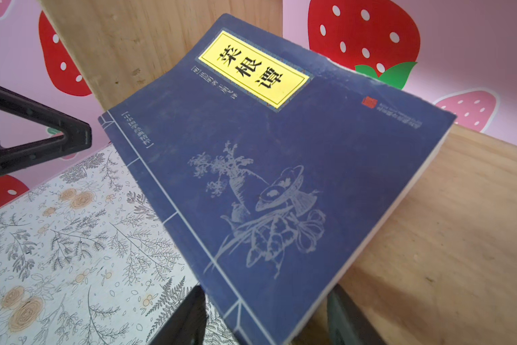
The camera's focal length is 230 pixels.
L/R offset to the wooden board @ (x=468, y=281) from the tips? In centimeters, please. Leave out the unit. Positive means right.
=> +9.7
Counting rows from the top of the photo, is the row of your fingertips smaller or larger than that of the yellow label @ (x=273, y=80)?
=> larger
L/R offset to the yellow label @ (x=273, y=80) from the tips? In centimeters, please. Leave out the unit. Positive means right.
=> +0.7
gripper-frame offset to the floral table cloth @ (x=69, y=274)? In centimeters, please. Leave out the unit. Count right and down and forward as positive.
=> [-29.3, +19.7, +17.9]
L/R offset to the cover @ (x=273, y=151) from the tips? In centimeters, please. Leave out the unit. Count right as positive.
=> +0.5
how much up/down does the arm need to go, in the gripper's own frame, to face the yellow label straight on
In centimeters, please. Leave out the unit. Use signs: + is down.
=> -6.9
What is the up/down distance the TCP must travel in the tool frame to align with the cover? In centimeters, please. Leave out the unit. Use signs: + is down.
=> -4.1
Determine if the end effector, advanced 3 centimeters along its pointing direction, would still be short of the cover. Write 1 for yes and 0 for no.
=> 1
